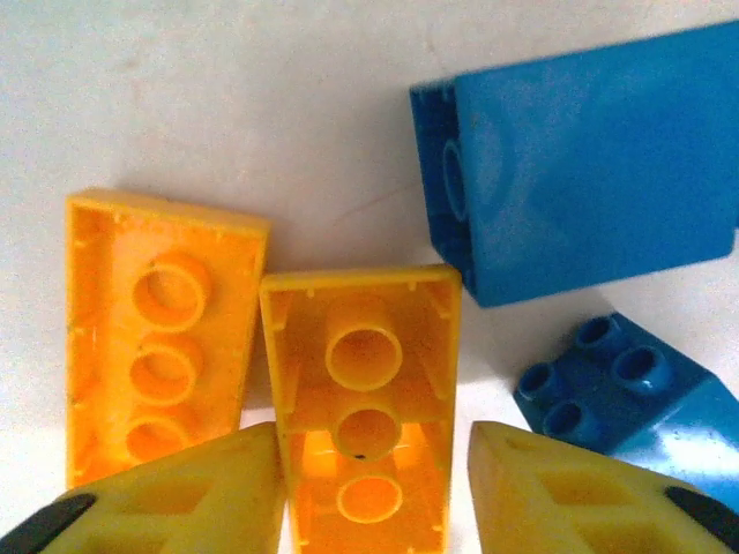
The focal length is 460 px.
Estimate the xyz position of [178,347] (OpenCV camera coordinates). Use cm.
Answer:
(-3.5, 1.3, 8.3)

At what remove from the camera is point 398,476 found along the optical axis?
0.315 feet

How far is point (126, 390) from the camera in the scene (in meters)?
0.088

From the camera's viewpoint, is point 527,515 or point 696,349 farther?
point 696,349

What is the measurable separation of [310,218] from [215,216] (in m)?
0.018

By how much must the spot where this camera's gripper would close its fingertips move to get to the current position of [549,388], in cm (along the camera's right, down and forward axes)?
(3.7, -1.1, 0.5)

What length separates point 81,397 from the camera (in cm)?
8.5

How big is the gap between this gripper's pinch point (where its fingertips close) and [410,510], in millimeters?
16

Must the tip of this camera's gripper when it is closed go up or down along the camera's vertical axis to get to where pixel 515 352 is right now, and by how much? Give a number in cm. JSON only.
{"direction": "up", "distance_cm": 1.7}

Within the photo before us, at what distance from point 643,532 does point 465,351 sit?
0.050 metres

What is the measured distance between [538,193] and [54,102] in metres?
0.081

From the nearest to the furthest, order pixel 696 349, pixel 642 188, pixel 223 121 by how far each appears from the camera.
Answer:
1. pixel 642 188
2. pixel 223 121
3. pixel 696 349

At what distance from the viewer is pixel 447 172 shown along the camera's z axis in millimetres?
70

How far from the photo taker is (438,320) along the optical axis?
3.18 inches

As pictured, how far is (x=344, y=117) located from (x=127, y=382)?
0.065m

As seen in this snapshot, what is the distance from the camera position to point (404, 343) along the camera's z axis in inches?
3.44

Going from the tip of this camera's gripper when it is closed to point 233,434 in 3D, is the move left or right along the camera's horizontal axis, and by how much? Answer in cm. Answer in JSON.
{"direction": "left", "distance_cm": 2.7}

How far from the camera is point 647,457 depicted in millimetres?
81

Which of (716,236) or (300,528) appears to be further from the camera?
(300,528)

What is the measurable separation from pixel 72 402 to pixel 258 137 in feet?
0.198

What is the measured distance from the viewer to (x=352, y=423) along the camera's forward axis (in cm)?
8.5

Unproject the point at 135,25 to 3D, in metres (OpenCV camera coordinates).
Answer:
(-0.039, -0.042, 0.075)

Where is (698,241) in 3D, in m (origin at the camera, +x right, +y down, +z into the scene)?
(0.047, -0.005, 0.064)

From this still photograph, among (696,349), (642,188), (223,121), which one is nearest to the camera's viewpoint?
(642,188)

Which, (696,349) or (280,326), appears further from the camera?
(696,349)

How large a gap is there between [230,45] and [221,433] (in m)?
0.074

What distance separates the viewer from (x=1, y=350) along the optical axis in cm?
9.3
